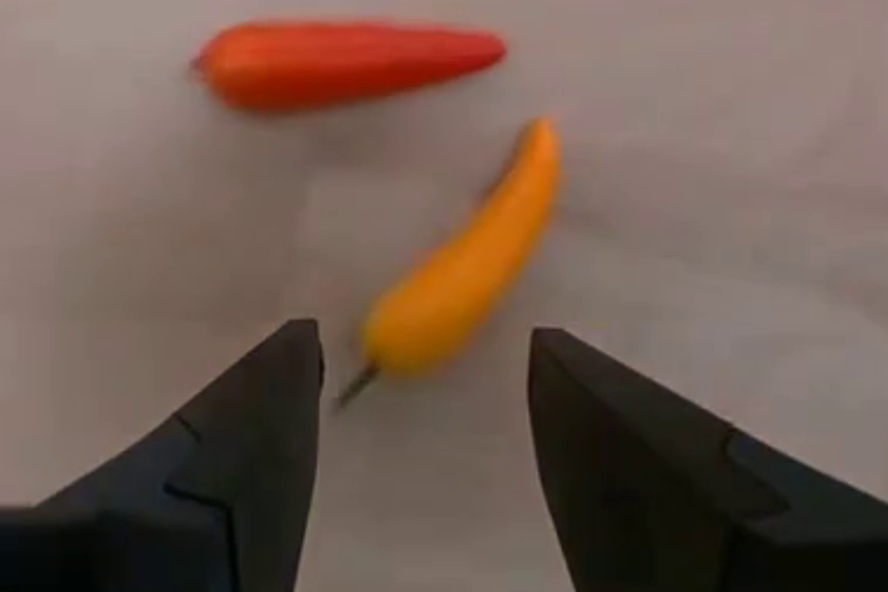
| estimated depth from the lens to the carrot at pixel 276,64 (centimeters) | 12.9 |
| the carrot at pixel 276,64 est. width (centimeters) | 1.3 |
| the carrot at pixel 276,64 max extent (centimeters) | 5.2 |
